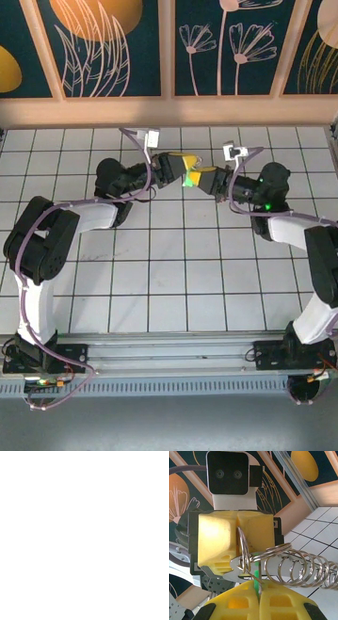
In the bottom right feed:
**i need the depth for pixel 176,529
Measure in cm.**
20.8 centimeters.

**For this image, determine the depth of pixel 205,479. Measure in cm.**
68.8 centimeters.

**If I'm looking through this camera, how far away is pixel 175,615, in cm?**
43.1 centimeters.

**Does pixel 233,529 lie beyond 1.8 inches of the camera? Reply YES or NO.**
YES.

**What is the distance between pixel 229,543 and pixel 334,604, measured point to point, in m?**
0.330 meters.

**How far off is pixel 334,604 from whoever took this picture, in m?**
0.296 meters.

